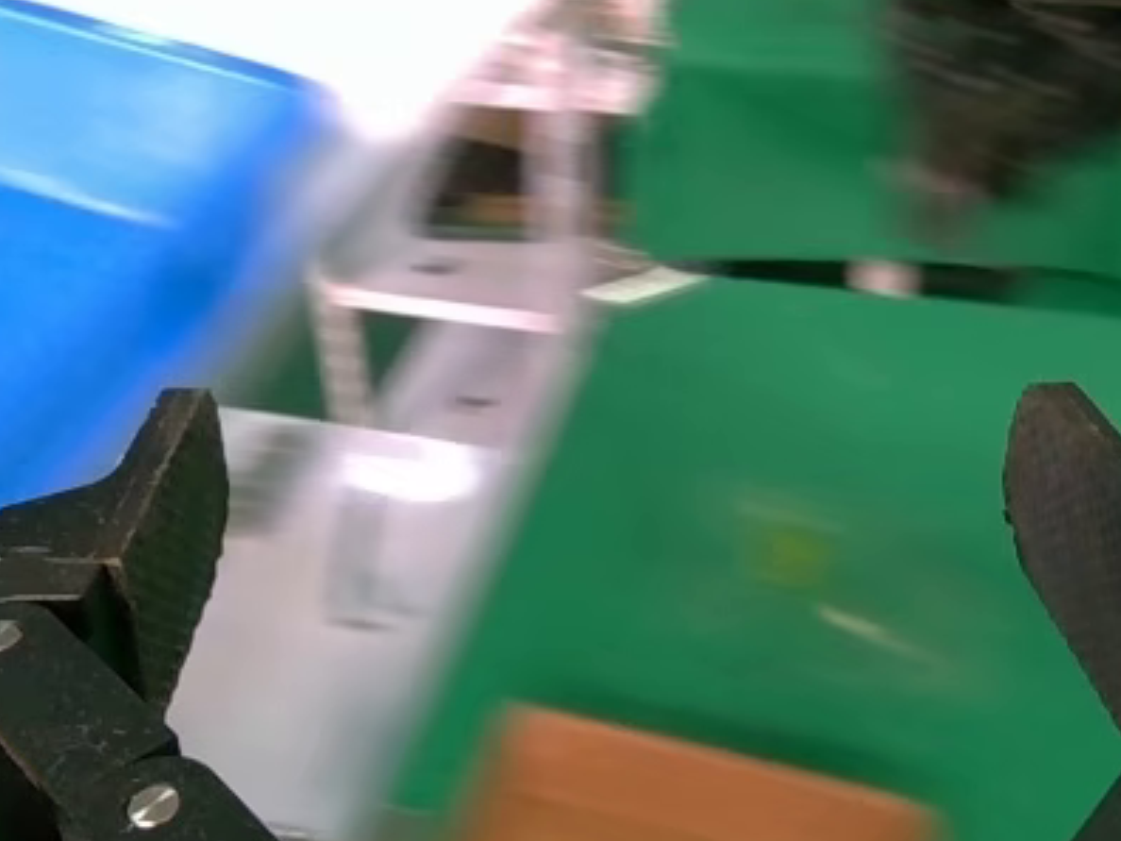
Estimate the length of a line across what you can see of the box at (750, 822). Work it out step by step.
Real span ≈ 20.4 cm
Endpoints: (462, 822), (938, 822)
Apparent span = 938 - 462 = 476 px
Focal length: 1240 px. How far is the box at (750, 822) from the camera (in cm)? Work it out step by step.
Depth = focal length * real span / apparent span = 1240 * 20.4 / 476 = 53.1 cm
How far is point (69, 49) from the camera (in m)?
0.437
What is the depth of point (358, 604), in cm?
81.9
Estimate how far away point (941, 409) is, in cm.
78.2
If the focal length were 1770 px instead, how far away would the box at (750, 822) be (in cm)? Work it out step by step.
Depth = focal length * real span / apparent span = 1770 * 20.4 / 476 = 75.9 cm
